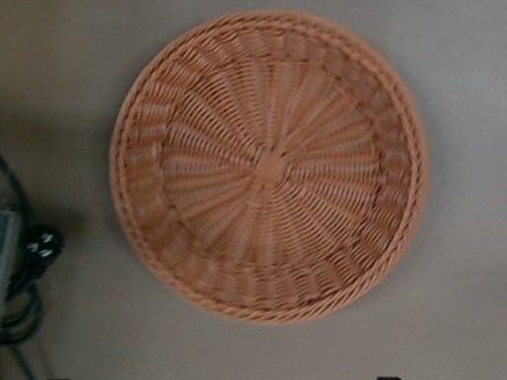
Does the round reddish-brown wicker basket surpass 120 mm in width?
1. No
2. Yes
2

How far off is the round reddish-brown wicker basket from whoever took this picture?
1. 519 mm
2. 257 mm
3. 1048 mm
1

